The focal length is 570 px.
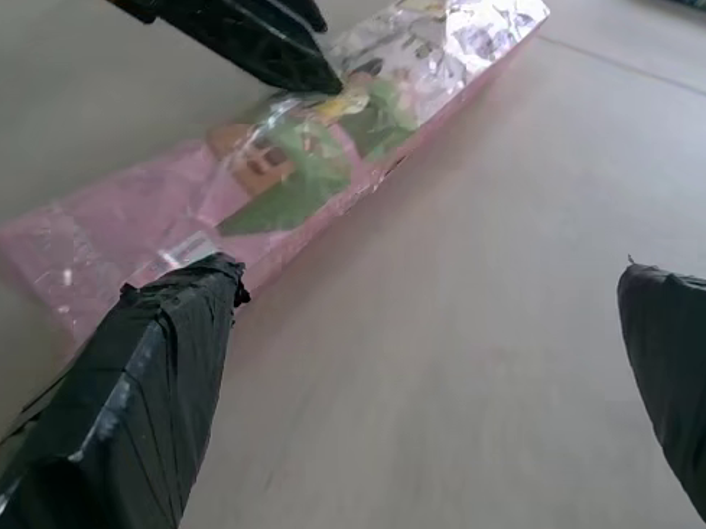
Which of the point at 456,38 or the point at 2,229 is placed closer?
the point at 2,229

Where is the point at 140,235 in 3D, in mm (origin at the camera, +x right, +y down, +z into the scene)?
(-67, -9, 180)

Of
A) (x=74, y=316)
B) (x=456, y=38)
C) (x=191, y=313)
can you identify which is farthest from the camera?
(x=456, y=38)

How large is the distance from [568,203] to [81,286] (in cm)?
19.9

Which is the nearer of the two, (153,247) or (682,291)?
(682,291)

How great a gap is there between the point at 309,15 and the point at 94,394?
0.740 feet

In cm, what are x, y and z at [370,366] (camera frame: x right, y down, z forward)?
(0.6, 3.6, 20.2)

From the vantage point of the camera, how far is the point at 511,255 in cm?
23.3

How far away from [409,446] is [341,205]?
9.0cm

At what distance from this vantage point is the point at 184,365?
0.254 feet

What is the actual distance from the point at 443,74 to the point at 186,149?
117 mm

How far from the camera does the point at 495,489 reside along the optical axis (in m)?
0.176

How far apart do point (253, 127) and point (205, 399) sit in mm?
138

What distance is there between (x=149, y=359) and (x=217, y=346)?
0.028 m

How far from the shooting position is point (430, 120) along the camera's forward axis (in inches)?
9.33

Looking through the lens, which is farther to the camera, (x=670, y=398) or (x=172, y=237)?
(x=172, y=237)

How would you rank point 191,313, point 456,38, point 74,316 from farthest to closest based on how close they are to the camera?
1. point 456,38
2. point 74,316
3. point 191,313

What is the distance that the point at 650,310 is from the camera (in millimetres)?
90

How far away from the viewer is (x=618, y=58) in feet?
1.080

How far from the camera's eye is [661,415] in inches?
3.41

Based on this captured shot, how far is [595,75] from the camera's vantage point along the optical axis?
0.317m

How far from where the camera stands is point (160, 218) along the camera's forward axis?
0.184m

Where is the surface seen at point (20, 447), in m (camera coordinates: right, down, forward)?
(-0.033, 0.018, 0.057)
